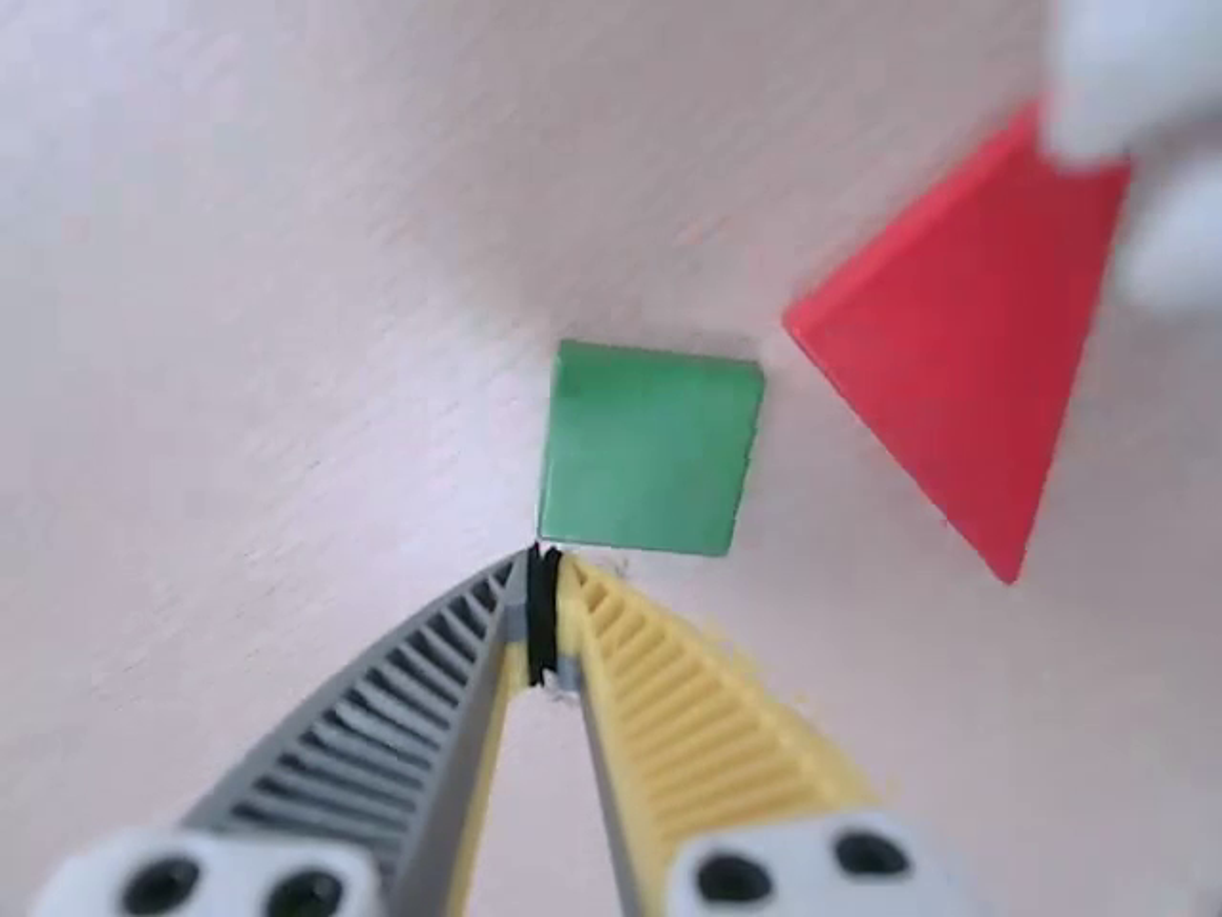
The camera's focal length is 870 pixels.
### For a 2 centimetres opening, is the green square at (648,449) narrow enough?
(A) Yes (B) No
B

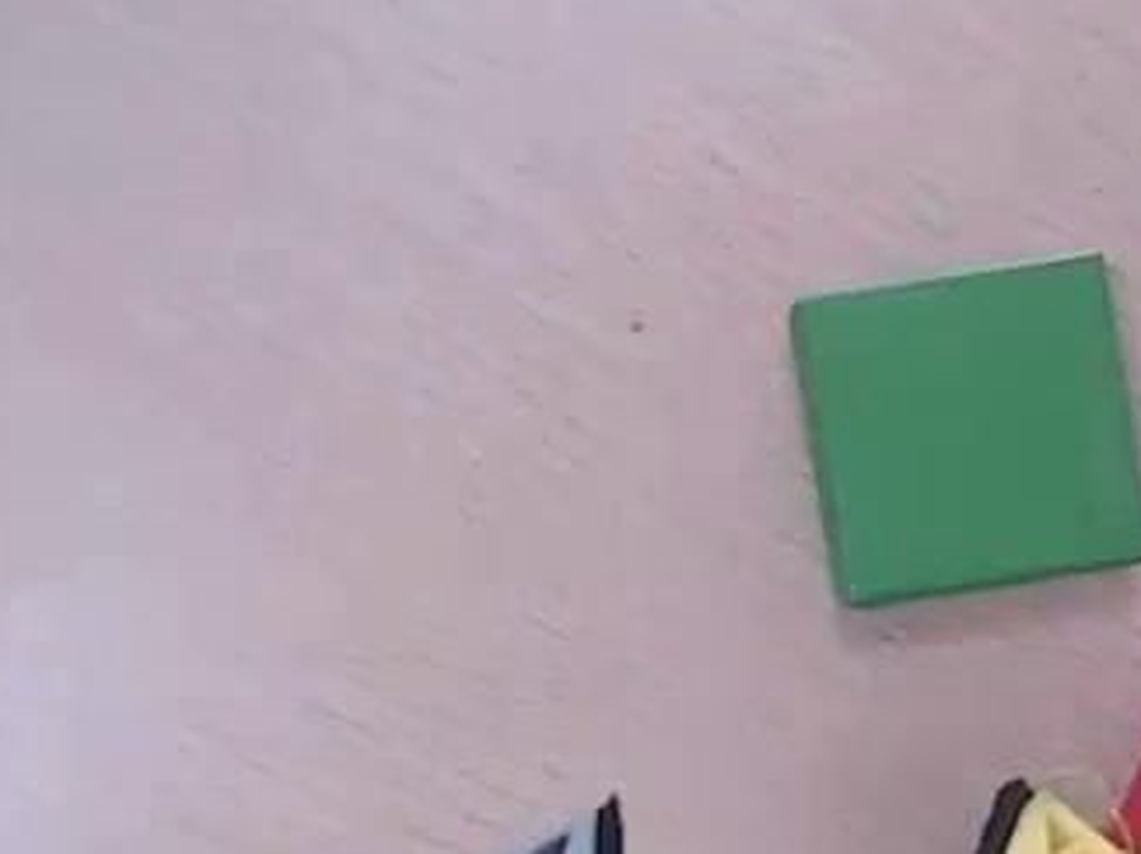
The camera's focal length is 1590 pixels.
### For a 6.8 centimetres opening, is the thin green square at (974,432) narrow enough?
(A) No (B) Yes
B

